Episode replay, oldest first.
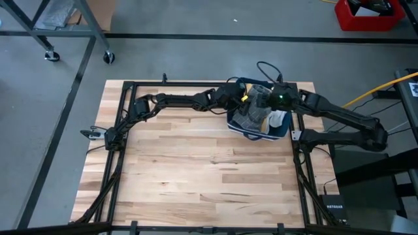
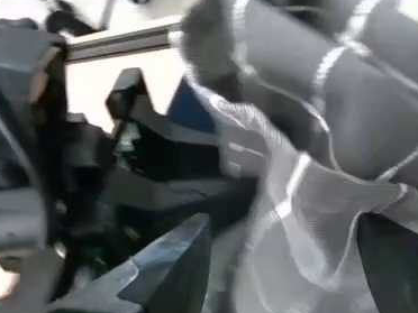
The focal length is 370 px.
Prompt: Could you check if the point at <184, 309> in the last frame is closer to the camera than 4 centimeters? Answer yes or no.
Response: No.

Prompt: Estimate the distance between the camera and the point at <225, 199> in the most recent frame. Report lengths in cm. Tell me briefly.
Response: That's 17.2 centimeters.

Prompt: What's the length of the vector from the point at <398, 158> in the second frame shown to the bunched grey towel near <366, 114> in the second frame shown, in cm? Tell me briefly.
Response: Somewhere around 1.5 centimeters.

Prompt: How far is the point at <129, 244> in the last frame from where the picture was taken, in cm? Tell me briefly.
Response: Looks like 17.3 centimeters.

